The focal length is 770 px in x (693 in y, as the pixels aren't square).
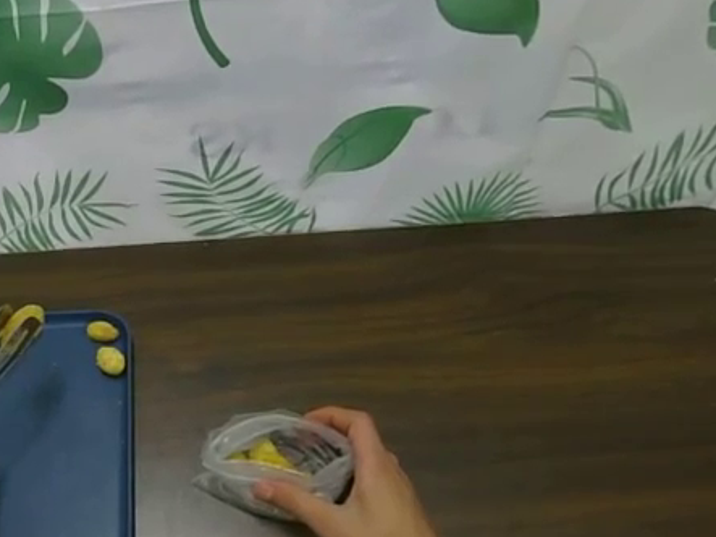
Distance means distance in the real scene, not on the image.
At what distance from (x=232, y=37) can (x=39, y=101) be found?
16.2cm

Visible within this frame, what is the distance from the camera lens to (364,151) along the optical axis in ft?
2.307

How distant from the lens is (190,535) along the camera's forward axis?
550mm

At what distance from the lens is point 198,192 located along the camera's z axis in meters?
0.698

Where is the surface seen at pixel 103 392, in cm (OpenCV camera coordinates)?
(-20.4, 11.3, 60.3)

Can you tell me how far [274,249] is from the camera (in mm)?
765

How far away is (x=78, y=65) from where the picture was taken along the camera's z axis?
560mm

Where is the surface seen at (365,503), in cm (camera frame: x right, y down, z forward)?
(0.3, 16.9, 51.9)

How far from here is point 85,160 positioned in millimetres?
637

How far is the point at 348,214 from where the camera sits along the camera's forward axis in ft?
2.503

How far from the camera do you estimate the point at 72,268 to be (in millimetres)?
712

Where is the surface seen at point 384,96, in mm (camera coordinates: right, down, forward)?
(19, -155, 657)

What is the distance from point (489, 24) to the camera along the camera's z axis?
0.627 meters

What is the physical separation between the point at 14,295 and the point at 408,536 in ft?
1.362
